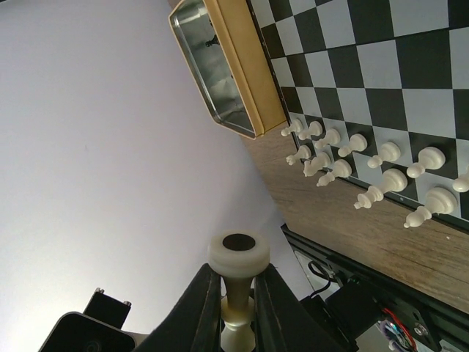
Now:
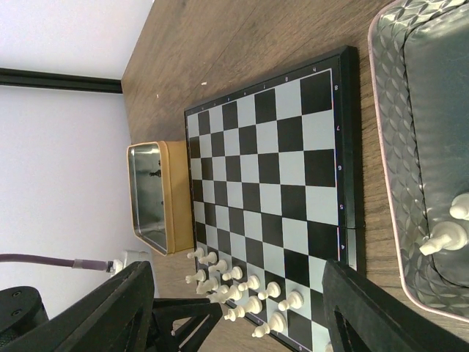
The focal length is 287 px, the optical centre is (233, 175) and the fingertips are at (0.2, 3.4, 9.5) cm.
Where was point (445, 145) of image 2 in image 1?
out of view
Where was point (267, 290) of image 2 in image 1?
[421, 161]
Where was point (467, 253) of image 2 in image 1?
out of view
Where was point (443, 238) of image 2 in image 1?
out of view
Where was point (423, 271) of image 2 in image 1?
out of view
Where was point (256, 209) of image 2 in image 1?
[384, 35]
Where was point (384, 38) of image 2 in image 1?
out of view
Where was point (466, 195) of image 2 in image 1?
out of view
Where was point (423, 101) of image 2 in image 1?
out of view
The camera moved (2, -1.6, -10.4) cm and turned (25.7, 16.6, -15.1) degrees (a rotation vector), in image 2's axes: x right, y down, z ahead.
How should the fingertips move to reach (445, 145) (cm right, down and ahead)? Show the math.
Same point in image 1: out of view, so can't triangulate
Depth ≈ 17.9 cm
Right of the camera ≈ 13.5 cm
Down from the camera ≈ -1.9 cm
Offset = (right, down, depth) - fingertips = (13.5, -1.9, 17.9) - (0.2, 3.4, 9.5) = (13.3, -5.3, 8.4) cm
Between the fingers? no
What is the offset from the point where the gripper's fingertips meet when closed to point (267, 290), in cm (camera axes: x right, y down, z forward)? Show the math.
Same point in image 1: (421, 161)
Lens distortion: small
With the camera's turn undone = (421, 161) rotated by (-25.7, -16.6, 15.1) degrees = (313, 328)
Disparity in x = 313 - 267 = 46 px
Pixels from centre = 313 - 233 = 80 px
Depth = (focal length · move right - pixels from centre · move ahead) / disparity = (287 · 2 - 80 · (-10.4)) / 46 = (574 - (-832)) / 46 = 1406 / 46 = 30.6 cm
Right of the camera = (x - centre x) · depth / focal length = (267 - 233) · 30.6 / 287 = 3.6 cm
Down from the camera = (y - centre y) · depth / focal length = (290 - 175) · 30.6 / 287 = 12.3 cm
Offset = (right, down, depth) - fingertips = (3.6, 12.3, 30.6) - (0.2, 3.4, 9.5) = (3.4, 8.9, 21.1) cm
Between the fingers? no
